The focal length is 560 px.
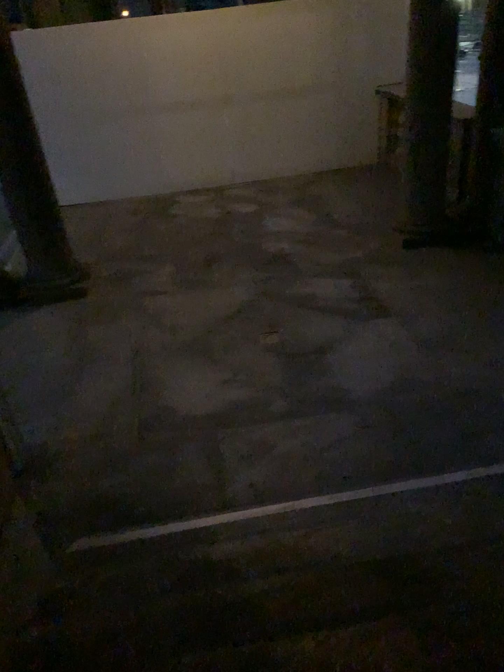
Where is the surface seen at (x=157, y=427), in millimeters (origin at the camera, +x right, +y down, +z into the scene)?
(-574, 610, 3420)

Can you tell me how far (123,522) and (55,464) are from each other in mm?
707

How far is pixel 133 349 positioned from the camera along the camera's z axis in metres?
4.23

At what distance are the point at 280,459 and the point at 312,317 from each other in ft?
5.15

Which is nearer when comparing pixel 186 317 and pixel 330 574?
pixel 330 574

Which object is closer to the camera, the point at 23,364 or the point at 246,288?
the point at 23,364

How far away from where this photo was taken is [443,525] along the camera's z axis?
2199 mm

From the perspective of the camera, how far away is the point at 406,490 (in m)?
2.55

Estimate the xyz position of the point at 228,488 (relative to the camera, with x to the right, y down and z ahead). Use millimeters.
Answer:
(-118, 836, 2916)

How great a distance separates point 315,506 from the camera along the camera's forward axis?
8.34 ft

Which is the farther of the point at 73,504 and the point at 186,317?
the point at 186,317

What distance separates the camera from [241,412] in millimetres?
3473

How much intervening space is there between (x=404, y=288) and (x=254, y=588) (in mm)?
3260

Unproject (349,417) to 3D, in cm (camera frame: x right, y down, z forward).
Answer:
(59, 53, 333)

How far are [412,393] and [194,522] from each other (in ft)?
5.44

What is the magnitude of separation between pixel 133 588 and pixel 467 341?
281cm

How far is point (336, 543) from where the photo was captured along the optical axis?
2.19 metres

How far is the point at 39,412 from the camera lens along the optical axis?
362 cm

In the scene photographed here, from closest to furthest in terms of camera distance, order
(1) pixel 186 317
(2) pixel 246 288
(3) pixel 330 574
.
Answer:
(3) pixel 330 574
(1) pixel 186 317
(2) pixel 246 288

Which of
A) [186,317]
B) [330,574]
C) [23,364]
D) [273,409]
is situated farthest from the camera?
[186,317]

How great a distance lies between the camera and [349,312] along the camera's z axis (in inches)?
173

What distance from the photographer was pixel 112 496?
295 centimetres

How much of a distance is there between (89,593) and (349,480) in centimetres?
137
